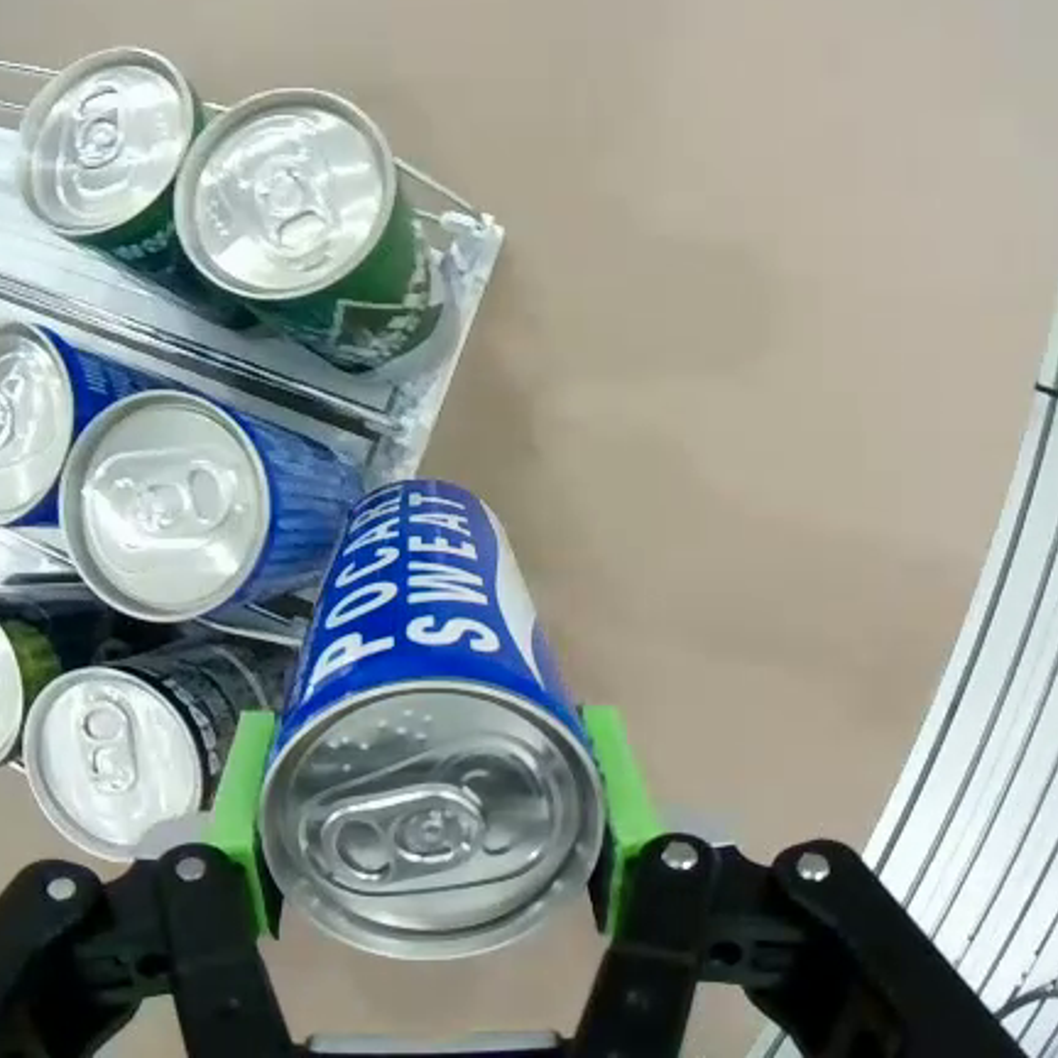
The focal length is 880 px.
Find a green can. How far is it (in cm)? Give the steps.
Pixel: (292, 211)
Edges: (217, 286), (408, 203)
Size in the image = sqrt((408 - 217)**2 + (286 - 203)**2) = 208 px
Physical size ~ 4.8 cm
Distance = focal length * physical size / size in the image = 880 * 4.8 / 208 = 20.3 cm
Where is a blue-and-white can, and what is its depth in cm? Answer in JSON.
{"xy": [8, 395], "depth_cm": 19.9}
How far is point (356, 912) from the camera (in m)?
0.120
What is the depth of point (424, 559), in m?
0.157
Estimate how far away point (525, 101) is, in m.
0.333
